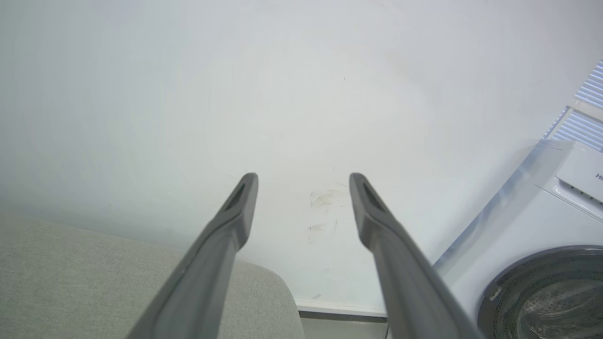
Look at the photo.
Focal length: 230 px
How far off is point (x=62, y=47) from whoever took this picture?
The camera is 35.6 centimetres from point (x=62, y=47).
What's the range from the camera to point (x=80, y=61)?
36.9 centimetres, roughly.
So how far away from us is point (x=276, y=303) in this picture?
Around 39.9 centimetres.
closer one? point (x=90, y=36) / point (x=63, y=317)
Point (x=63, y=317), I think.
